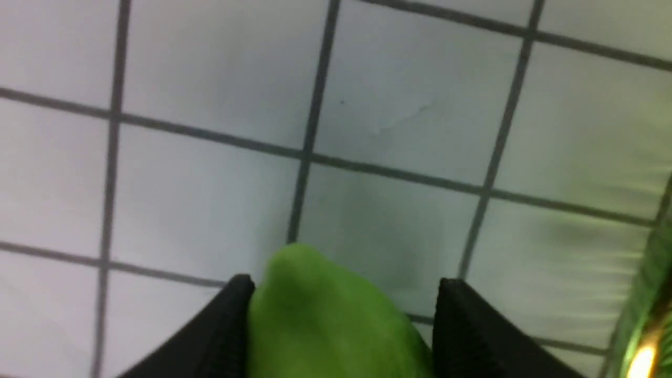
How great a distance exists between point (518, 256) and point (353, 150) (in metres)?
0.05

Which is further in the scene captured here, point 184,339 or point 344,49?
point 344,49

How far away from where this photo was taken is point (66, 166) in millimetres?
118

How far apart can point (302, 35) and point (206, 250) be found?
0.06 meters

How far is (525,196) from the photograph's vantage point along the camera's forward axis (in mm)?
123

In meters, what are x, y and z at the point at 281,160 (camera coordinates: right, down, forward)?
(-0.014, -0.009, 0.119)

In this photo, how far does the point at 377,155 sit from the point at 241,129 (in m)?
0.03

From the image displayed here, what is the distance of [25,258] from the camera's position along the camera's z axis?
0.12 m

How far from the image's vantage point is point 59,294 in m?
0.13

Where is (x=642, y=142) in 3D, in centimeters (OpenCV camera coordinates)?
(7.7, -1.3, 12.0)

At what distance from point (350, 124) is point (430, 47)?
0.086 ft

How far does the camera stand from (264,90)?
4.51 inches

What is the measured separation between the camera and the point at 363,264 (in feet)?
0.41

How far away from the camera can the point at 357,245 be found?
0.12 metres

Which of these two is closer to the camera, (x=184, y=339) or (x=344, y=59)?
(x=184, y=339)

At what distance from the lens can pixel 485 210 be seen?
0.405 ft

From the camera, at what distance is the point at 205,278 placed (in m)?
0.13

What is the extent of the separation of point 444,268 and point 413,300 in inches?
0.48

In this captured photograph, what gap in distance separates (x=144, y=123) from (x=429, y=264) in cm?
8.1

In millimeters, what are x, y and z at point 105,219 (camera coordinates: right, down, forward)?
(-59, 6, 121)
